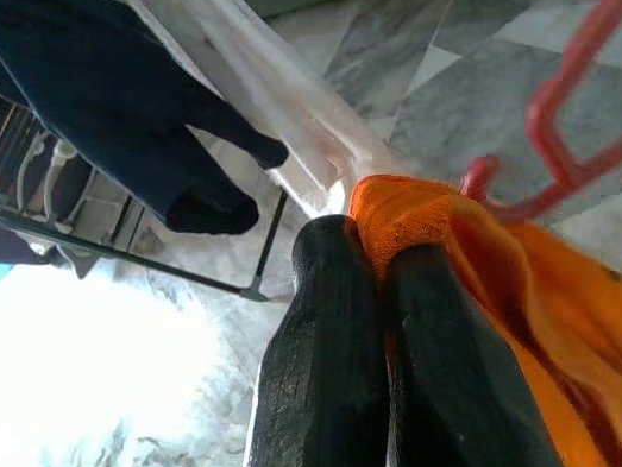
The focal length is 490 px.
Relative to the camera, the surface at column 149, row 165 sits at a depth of 45.6cm.
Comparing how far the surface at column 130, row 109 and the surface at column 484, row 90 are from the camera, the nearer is the surface at column 130, row 109.
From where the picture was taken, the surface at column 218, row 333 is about 120.9cm away.
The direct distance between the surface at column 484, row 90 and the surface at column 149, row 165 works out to 74.6cm.
